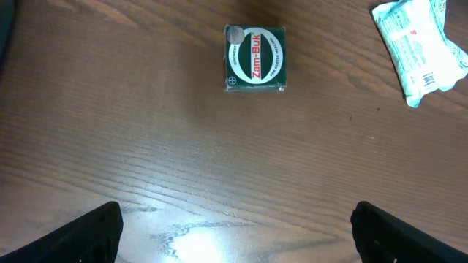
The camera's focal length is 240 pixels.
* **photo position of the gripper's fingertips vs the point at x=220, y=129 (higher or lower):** lower
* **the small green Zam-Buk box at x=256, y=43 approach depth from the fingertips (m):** 0.182
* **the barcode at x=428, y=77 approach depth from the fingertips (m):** 0.202
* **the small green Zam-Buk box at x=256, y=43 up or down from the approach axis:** up
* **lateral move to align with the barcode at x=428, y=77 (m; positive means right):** +0.223
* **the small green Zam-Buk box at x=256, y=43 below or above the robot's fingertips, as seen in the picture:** above
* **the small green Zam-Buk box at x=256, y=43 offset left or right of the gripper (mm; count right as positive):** +20
